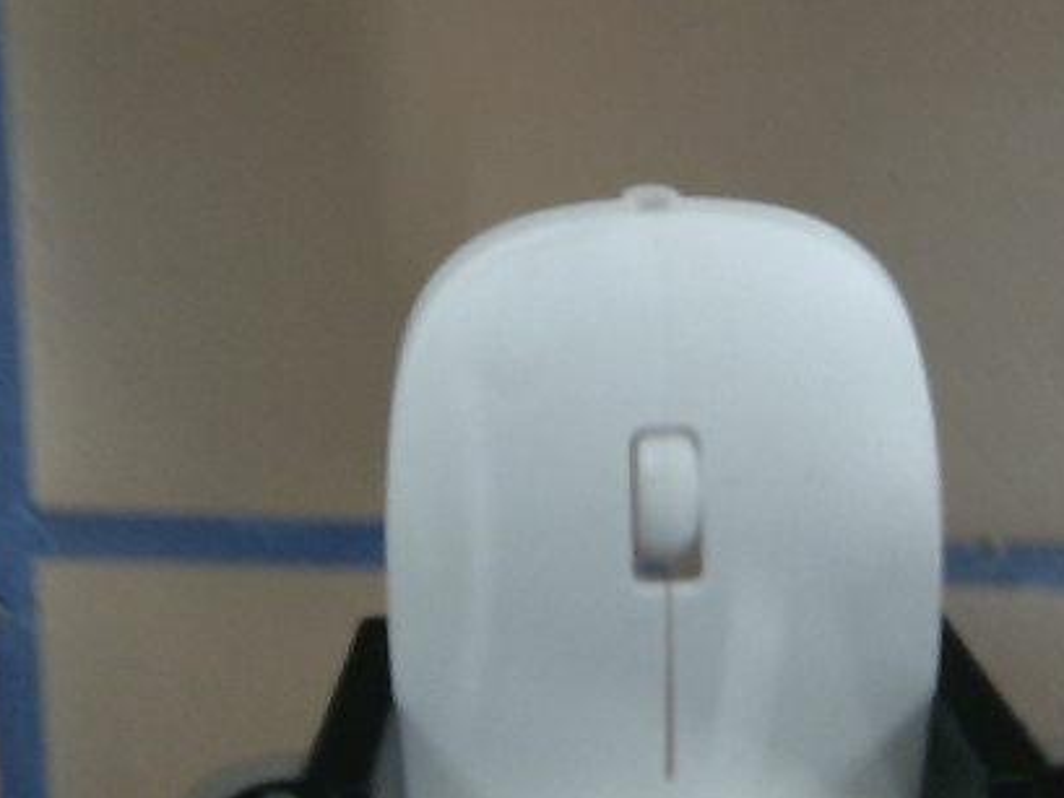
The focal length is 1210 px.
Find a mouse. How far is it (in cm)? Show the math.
Location: (667, 474)
Opposite edges: (386, 523), (940, 523)
Span in pixels = 940 − 386 = 554 px
Real span ≈ 5.8 cm
Distance from the camera = focal length × real span / span in pixels = 1210 × 5.8 / 554 = 12.7 cm
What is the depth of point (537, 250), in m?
0.12
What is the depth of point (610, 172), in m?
0.21
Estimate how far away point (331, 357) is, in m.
0.22
